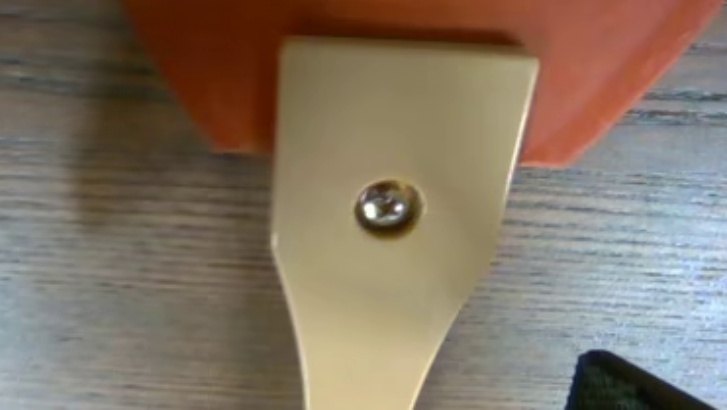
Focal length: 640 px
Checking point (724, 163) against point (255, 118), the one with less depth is point (255, 118).
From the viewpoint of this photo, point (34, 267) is 0.111 meters away.
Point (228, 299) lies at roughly 0.118 meters from the camera.
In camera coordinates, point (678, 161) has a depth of 0.114 meters.
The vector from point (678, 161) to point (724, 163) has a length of 0.008 meters.
